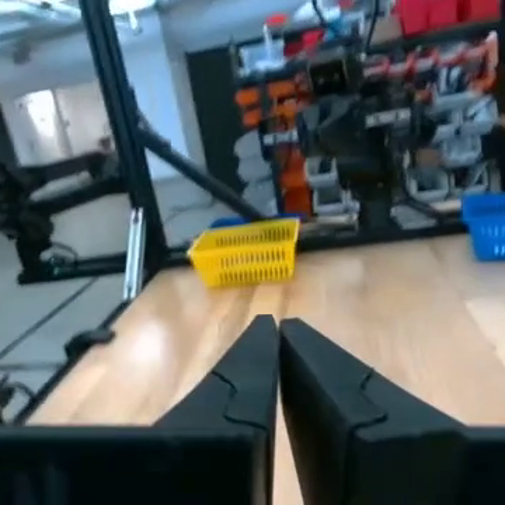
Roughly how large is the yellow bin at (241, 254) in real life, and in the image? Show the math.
Actual size ~ 14.3 cm
Edge pixels: (192, 259), (295, 248)
Apparent size = sqrt((295 - 192)**2 + (259 - 248)**2) = 104 px
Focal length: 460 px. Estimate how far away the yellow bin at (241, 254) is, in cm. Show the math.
Distance = focal length * actual size / apparent size = 460 * 14.3 / 104 = 63.2 cm
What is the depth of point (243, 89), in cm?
260.9
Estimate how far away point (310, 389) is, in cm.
7.7
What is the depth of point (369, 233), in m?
0.687
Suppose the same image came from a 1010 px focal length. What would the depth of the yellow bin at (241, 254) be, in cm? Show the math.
Distance = focal length * actual size / apparent size = 1010 * 14.3 / 104 = 138.9 cm
